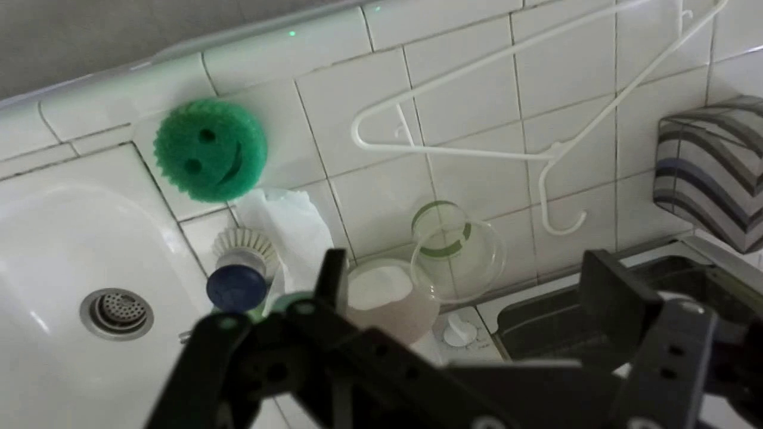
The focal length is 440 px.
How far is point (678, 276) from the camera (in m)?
0.511
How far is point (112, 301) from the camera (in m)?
0.755
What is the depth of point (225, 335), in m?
0.103
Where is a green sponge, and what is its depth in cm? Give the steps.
Location: (211, 150)
Edge pixels: (210, 98), (210, 202)
Apparent size = 202 − 98 = 104 px
True size ≈ 10.1 cm
Depth = focal length × true size ÷ apparent size = 440 × 10.1 ÷ 104 = 42.7 cm
